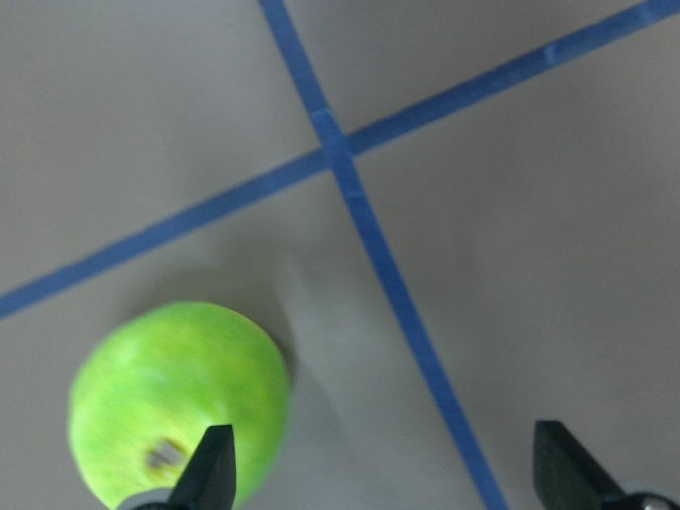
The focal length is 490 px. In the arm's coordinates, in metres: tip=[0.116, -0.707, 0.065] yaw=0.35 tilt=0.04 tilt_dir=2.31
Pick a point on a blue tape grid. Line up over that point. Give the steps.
Blue tape grid: at (338, 149)
Going straight down, the gripper lands at: (373, 371)
Gap right in the picture ≈ -0.014 m
Gap up in the picture ≈ 0.100 m
Picture right, in the arm's axes = (cos(yaw), sin(yaw)) = (cos(0.35), sin(0.35)) = (0.939, 0.343)
Picture up, in the arm's axes = (-sin(yaw), cos(yaw)) = (-0.343, 0.939)
Move = gap right × picture right + gap up × picture up = -0.014 × (0.939, 0.343) + 0.100 × (-0.343, 0.939) = (-0.047, 0.089) m
Target = tip + move = (0.116, -0.707) + (-0.047, 0.089) = (0.069, -0.618) m
Length of the move = √((-0.047)² + 0.089²) = 0.101 m
Lined up before moving (within 0.02 m)? 0.101 ≥ 0.02, so no
